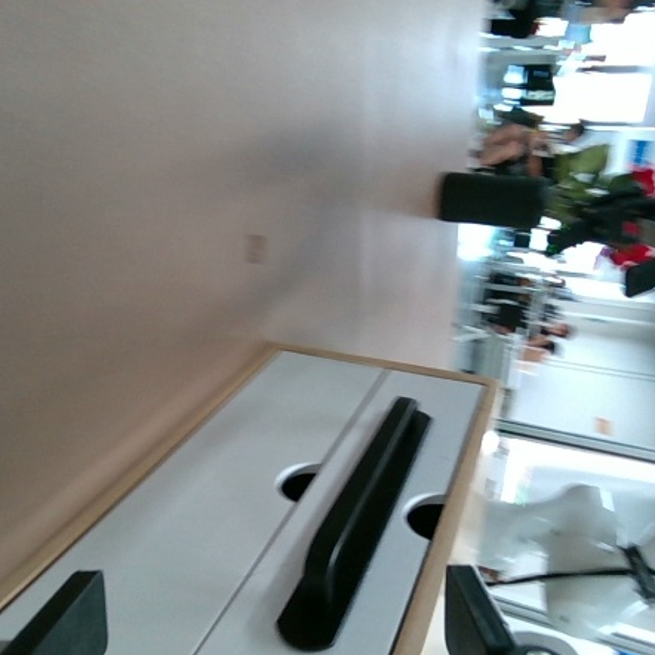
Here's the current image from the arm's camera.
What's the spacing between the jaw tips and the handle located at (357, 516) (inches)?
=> 6.0 inches.
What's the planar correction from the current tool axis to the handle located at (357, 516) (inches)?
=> Right by 1.3 inches, down by 1.3 inches.
